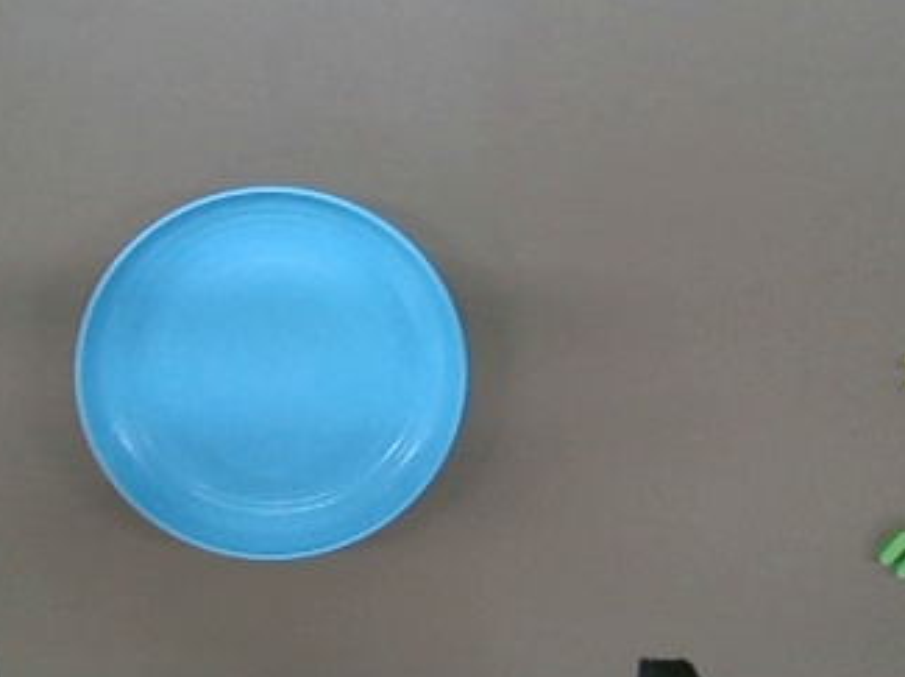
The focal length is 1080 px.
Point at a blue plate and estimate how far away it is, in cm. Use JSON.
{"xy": [274, 358], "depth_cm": 56.8}
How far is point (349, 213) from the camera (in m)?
0.54
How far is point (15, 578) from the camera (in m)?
0.59
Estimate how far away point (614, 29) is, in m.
0.55
